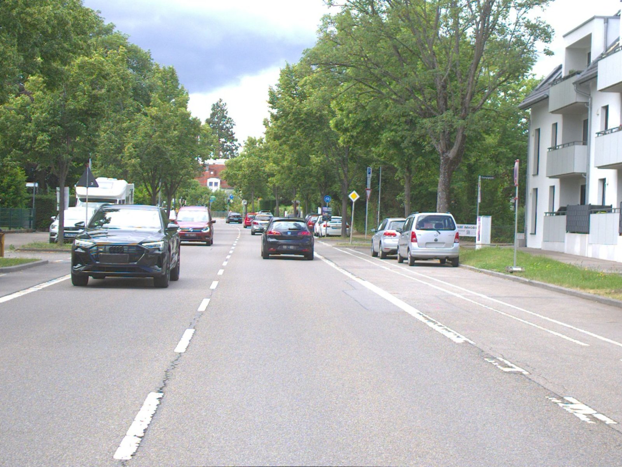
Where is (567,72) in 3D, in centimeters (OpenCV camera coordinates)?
(1230, -764, 6402)

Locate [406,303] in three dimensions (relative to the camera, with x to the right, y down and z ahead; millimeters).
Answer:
(1689, 1229, 23702)

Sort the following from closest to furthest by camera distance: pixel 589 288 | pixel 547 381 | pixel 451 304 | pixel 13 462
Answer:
pixel 13 462 → pixel 547 381 → pixel 451 304 → pixel 589 288

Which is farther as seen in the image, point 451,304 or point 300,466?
point 451,304

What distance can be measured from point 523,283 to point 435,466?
77.0ft

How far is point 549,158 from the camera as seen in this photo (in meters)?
64.2

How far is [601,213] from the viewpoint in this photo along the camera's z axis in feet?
163

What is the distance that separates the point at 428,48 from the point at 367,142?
239 inches

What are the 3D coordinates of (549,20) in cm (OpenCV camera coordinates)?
(931, -826, 5216)

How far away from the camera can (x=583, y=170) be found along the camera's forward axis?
177 ft

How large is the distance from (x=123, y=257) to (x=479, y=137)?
37.0 m

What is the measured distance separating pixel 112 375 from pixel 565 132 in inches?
1986

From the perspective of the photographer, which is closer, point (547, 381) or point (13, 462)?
point (13, 462)

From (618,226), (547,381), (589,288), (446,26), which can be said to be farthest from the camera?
(446,26)

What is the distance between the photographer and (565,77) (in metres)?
63.9

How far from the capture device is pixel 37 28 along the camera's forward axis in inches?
1350

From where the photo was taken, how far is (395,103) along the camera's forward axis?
6277cm

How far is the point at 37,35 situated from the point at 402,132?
2941 cm

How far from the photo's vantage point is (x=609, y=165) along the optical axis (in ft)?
161

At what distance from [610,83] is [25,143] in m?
23.0

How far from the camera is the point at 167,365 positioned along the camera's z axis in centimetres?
1331

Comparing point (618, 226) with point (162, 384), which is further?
point (618, 226)

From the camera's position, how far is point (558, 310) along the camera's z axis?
22975 mm
